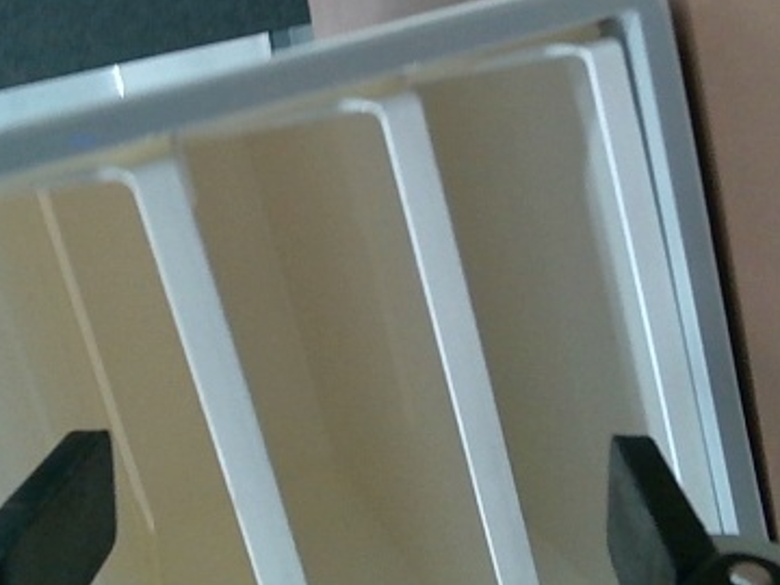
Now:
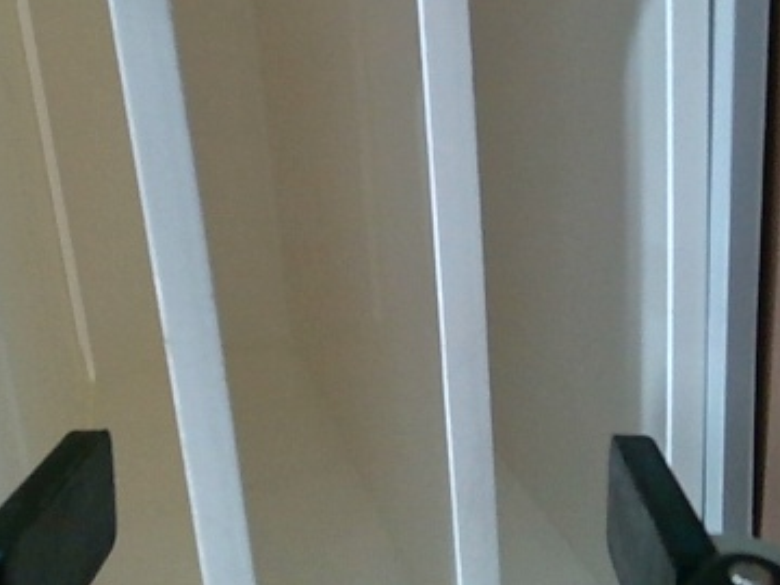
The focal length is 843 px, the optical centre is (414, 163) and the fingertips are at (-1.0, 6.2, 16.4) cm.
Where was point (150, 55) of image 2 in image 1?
[184, 260]
